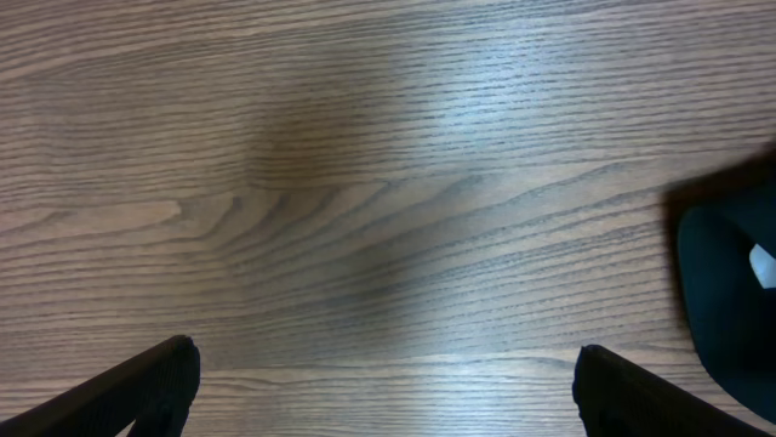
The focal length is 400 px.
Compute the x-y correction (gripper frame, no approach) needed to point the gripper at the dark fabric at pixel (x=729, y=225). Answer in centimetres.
Right: 19.6 cm and down: 2.9 cm
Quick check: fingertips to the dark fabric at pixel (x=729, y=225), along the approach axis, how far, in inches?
5.1 in
